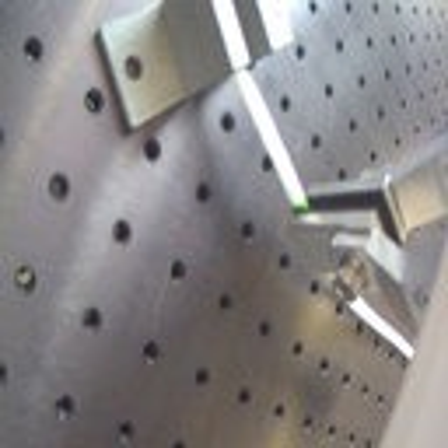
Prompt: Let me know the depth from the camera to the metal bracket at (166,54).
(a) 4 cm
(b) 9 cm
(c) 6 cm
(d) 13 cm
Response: (d) 13 cm

